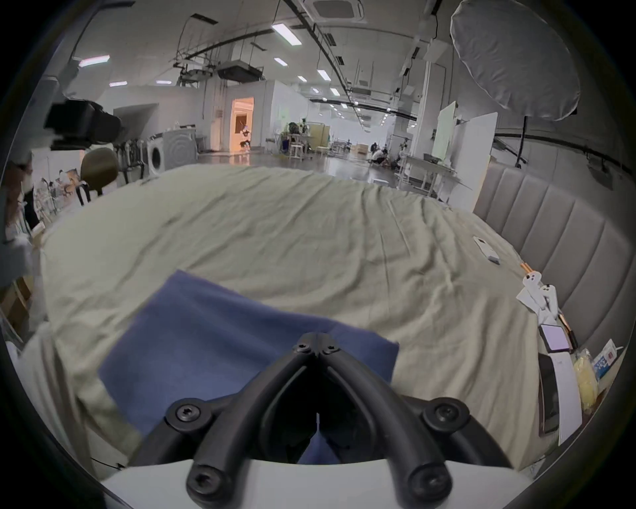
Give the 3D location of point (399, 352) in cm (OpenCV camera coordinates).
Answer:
(9.1, 10.8, 17.9)

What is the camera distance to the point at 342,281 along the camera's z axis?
0.868 ft

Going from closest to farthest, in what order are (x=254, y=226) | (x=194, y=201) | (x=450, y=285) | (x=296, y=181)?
(x=450, y=285)
(x=254, y=226)
(x=194, y=201)
(x=296, y=181)

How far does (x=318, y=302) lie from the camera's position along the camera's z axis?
0.741 feet

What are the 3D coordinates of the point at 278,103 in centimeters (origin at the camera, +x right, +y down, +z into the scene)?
(-148.3, -564.4, 546.5)

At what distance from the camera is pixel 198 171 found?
2.670 feet

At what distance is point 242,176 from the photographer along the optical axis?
0.732m

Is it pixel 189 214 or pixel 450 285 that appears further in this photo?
pixel 189 214

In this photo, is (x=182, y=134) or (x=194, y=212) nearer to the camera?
(x=194, y=212)

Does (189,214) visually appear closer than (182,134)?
Yes

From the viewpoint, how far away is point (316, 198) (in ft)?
1.809

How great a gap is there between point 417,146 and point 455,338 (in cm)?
596.3

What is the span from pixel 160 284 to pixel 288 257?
19.8 centimetres

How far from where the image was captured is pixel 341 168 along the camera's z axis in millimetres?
4515

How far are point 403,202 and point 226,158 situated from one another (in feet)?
19.075

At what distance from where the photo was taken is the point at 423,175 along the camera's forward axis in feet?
14.546

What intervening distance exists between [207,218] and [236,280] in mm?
223

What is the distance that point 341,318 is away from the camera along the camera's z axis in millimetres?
211

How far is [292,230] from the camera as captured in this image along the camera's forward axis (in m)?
0.367

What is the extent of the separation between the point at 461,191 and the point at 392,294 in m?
3.190

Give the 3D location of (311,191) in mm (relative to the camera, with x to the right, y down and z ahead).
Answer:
(-24, -217, 619)

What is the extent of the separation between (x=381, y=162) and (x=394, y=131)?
1339mm

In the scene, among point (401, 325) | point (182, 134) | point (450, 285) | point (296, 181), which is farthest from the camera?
point (182, 134)
